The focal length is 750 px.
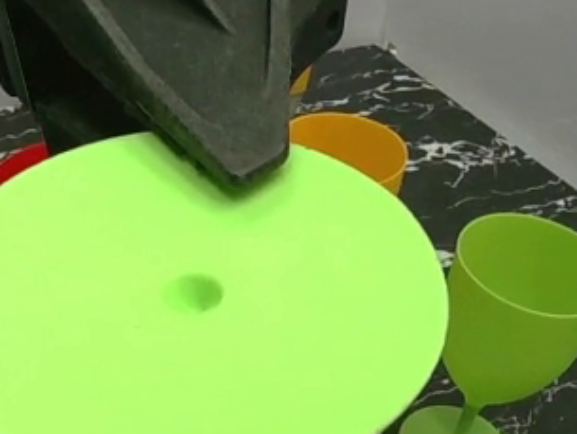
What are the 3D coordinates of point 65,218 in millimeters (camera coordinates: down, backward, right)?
(0, -114, -35)

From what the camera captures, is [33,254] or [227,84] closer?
[33,254]

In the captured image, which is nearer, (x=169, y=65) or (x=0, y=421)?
(x=0, y=421)

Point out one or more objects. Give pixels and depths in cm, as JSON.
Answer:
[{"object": "orange cup", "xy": [349, 144], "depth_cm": 50.1}]

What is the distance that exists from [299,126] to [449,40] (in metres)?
0.52

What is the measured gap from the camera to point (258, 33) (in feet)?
0.48

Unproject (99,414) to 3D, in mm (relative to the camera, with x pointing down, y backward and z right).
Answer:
(24, -86, -23)

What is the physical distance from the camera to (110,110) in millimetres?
171

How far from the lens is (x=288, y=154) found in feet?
0.42

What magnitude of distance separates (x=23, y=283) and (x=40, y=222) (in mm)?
14

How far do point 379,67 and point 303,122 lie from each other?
1.655 feet

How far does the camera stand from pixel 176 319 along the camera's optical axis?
0.329 ft

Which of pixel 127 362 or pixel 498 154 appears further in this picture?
pixel 498 154

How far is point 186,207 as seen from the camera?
11.9cm

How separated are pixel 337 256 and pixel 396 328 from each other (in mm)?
16

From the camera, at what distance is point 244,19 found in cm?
14.8

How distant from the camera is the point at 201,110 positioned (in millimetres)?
130

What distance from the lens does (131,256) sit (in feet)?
0.36
